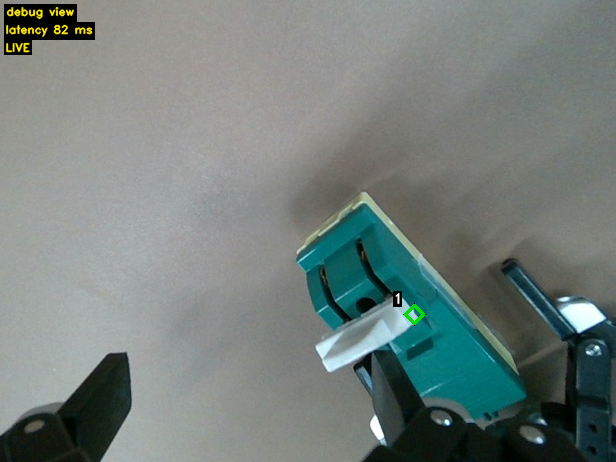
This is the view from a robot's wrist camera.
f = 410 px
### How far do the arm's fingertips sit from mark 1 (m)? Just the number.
0.066

